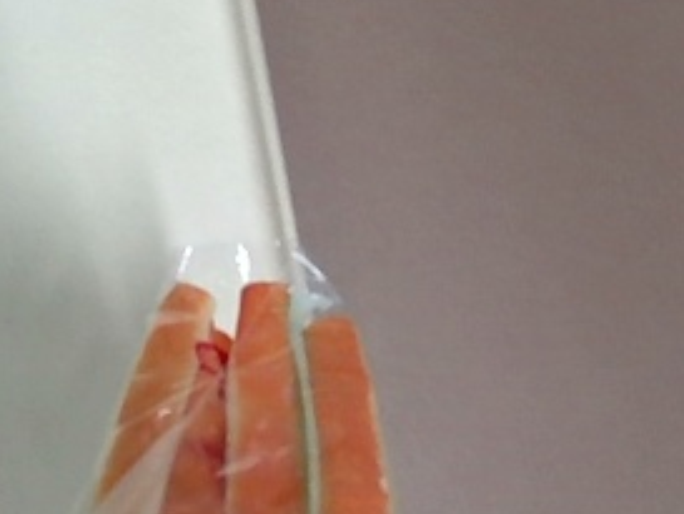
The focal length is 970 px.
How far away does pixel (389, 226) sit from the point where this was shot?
Approximately 35.1 cm.
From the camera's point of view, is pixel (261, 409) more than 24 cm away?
Nope.
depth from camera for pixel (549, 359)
Approximately 36.0 cm.
